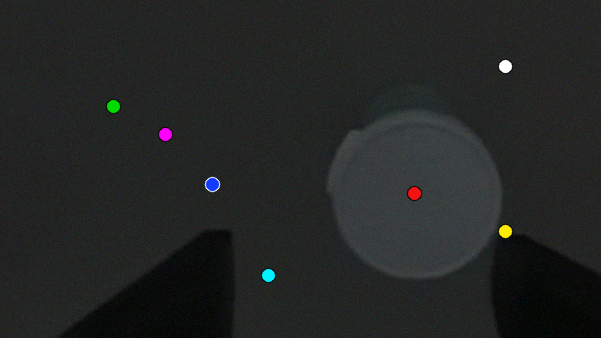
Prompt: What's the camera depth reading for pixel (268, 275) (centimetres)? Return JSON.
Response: {"answer_cm": 19.3}

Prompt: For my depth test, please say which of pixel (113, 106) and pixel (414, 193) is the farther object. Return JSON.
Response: {"answer": "pixel (113, 106)"}

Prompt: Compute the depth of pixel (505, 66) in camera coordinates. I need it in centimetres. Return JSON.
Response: {"answer_cm": 17.5}

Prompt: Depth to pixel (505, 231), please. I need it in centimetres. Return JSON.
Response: {"answer_cm": 18.5}

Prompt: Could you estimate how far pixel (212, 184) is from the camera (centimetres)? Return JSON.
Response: {"answer_cm": 18.8}

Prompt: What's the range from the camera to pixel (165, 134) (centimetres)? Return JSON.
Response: {"answer_cm": 18.6}

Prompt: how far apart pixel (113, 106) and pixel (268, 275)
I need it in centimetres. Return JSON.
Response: {"answer_cm": 5.7}

